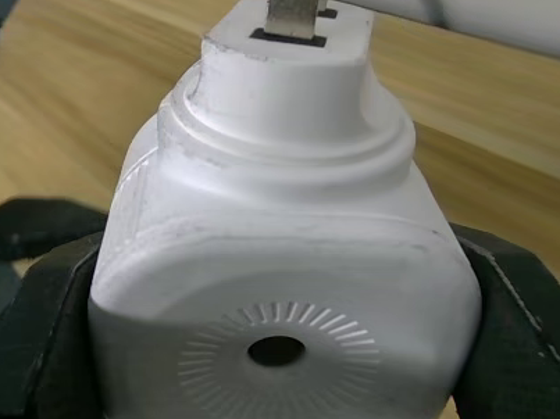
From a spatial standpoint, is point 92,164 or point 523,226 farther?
point 92,164

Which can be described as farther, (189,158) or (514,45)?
(514,45)

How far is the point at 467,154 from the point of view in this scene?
284 millimetres

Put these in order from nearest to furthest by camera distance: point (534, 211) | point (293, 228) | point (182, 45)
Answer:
1. point (293, 228)
2. point (534, 211)
3. point (182, 45)

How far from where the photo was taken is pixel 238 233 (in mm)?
66

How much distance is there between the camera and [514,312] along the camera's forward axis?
0.07 meters

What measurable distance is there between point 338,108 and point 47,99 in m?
0.47

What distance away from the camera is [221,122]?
7.0cm

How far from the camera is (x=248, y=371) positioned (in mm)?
77

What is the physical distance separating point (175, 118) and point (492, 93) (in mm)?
254

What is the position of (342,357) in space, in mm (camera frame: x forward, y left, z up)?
(76, -8, -20)

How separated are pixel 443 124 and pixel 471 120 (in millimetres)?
14

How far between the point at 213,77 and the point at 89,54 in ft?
1.44

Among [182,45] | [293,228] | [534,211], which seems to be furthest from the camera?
[182,45]

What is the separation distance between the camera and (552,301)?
71 millimetres

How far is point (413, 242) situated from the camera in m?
0.07

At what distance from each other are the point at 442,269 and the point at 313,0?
0.124ft

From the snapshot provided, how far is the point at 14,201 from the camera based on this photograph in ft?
0.54

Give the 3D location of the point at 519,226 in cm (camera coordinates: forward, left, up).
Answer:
(26.5, -11.2, -0.8)

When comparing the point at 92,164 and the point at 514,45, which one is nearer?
the point at 514,45

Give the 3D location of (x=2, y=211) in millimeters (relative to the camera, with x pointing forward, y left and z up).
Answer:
(161, 87, -1)

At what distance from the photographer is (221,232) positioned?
0.215ft
